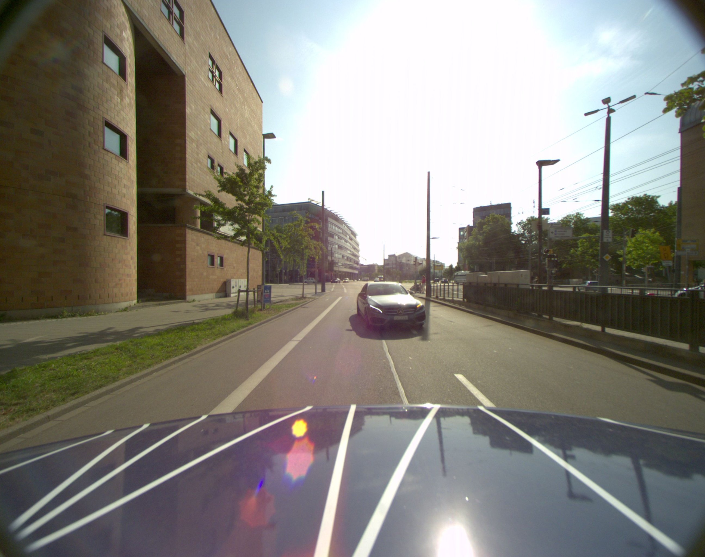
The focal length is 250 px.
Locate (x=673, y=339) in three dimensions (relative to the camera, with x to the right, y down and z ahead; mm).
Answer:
(5234, 952, 4054)

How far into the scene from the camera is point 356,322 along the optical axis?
31.3ft

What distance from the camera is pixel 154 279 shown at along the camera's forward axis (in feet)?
46.7

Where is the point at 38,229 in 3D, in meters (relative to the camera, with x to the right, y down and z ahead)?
(-10.24, -1.68, 8.03)

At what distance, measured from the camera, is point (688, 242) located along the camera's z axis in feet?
87.1

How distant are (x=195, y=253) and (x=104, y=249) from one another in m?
5.53

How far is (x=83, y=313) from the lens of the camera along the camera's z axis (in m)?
8.98

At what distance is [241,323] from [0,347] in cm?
515

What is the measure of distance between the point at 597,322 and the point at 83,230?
15730 millimetres

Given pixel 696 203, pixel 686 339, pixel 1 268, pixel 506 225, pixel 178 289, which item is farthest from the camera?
pixel 506 225

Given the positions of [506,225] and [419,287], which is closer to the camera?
[419,287]

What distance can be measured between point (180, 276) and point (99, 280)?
15.8 ft

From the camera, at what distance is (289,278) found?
77.7m

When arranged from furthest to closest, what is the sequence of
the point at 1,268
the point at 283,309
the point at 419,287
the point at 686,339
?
the point at 419,287 > the point at 283,309 > the point at 1,268 > the point at 686,339

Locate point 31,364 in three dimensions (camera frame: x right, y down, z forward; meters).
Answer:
(-5.91, 1.53, 4.54)

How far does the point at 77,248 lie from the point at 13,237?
1.35m

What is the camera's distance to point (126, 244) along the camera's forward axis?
35.0 ft

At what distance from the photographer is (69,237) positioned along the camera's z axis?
863 centimetres

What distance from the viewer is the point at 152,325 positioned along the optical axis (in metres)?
8.33

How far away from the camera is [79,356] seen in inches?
201

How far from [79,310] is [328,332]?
912cm

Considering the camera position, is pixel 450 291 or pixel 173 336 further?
pixel 450 291

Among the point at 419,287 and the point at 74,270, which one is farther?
the point at 419,287
